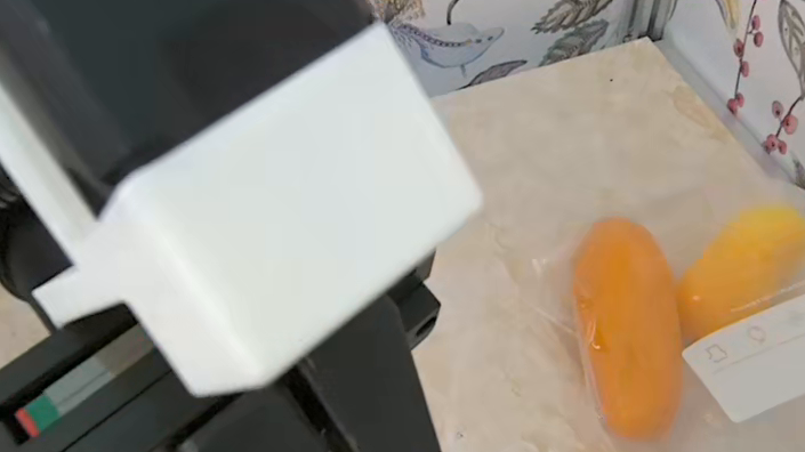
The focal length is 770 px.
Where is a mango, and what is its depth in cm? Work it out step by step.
Position in the image: (625, 277)
Endpoints: (615, 218), (640, 440)
Size in pixels = sqrt((640 - 615)^2 + (440 - 218)^2) = 223 px
Actual size ≈ 14.4 cm
Distance from the camera = focal length * actual size / size in pixels = 770 * 14.4 / 223 = 49.7 cm
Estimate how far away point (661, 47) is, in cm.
77.9
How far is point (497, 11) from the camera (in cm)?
71.6
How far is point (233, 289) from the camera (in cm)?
6.2
